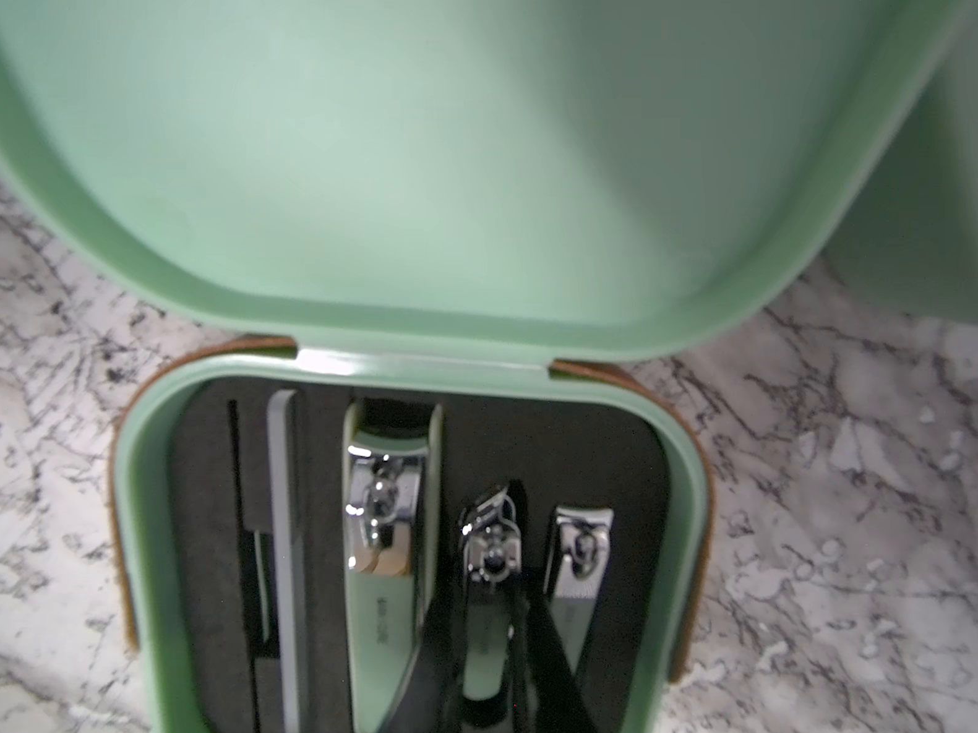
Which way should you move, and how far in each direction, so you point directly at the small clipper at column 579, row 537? 1.7 centimetres to the right, 2.2 centimetres up.
